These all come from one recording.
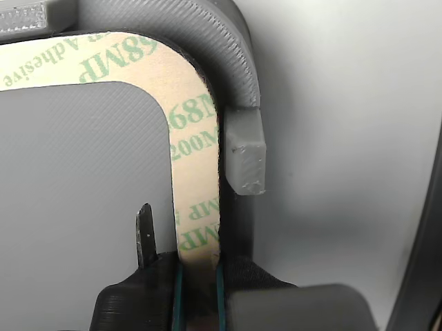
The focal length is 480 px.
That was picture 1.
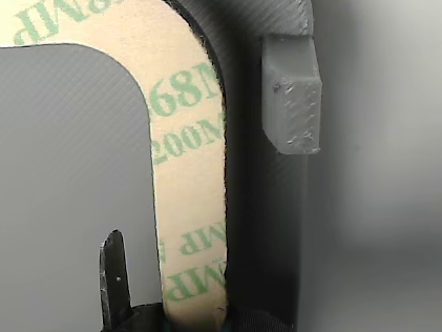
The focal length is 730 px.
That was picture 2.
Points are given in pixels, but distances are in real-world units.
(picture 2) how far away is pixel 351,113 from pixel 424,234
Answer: Roughly 0.045 meters
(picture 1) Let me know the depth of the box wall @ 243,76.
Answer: Roughly 0.118 meters
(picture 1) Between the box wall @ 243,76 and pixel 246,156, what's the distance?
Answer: Roughly 0.025 meters
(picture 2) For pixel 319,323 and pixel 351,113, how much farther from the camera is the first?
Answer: Roughly 0.035 meters
